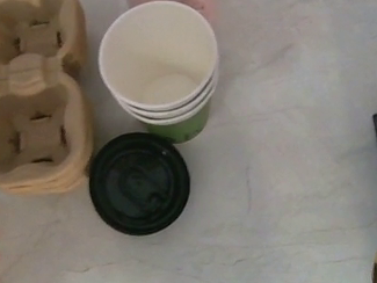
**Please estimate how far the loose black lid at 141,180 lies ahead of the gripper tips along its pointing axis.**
273 mm

